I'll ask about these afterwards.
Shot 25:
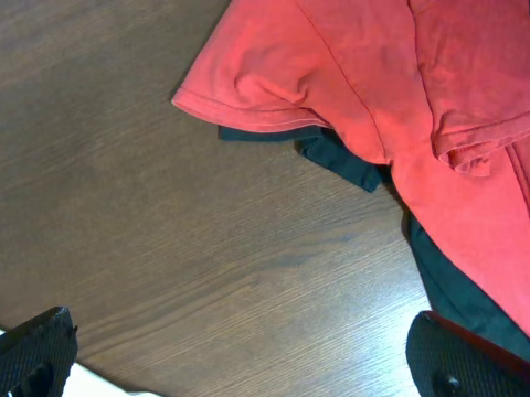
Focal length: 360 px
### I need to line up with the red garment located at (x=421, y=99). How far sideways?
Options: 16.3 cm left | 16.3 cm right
16.3 cm right

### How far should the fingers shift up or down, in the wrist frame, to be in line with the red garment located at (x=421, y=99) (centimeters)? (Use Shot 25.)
1.7 cm up

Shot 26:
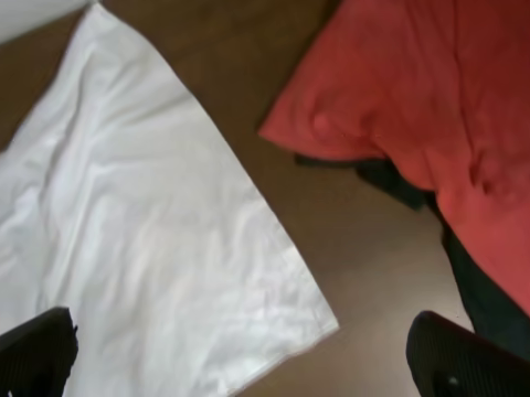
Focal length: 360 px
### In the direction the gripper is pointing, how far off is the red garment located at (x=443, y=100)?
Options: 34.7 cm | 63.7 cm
34.7 cm

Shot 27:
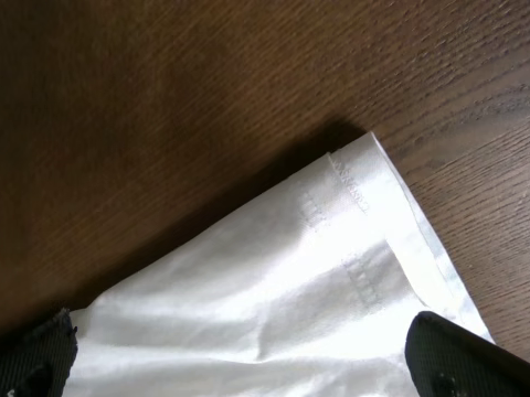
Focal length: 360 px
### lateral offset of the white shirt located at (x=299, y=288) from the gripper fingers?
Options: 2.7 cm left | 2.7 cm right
2.7 cm right

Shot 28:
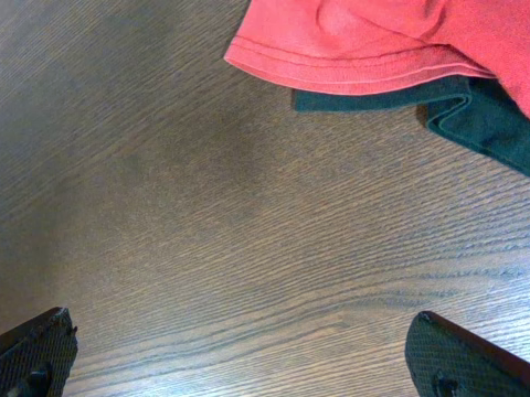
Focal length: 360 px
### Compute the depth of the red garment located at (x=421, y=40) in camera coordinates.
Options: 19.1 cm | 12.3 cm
19.1 cm

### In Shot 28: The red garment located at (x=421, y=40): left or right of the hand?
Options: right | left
right

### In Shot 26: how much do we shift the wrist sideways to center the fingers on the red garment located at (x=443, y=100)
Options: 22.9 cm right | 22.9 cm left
22.9 cm right

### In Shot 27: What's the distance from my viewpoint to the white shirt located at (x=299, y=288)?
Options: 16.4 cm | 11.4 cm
16.4 cm

